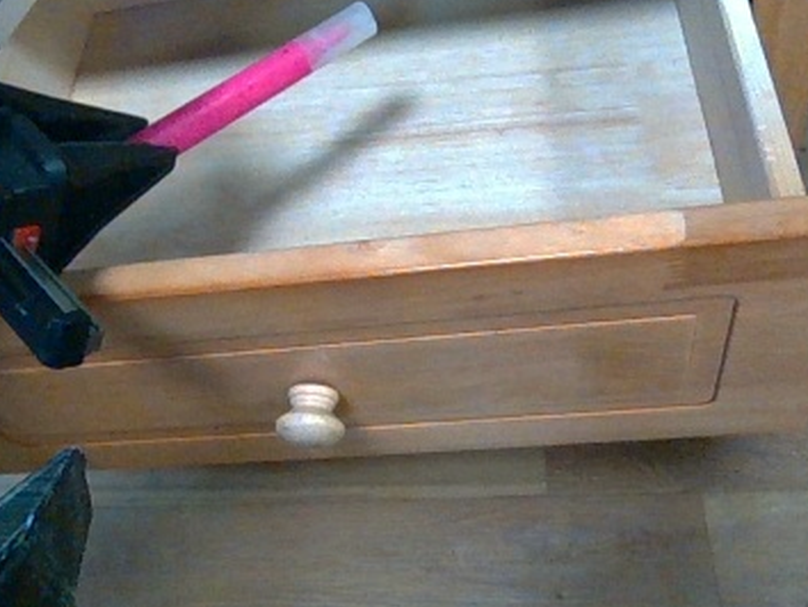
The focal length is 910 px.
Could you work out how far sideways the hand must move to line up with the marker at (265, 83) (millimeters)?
Maybe 50 millimeters to the left.

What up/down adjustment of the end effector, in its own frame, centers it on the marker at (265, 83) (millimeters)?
Move the gripper 49 millimeters down.

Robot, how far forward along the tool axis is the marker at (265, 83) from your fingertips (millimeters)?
The marker at (265, 83) is 278 millimeters ahead.

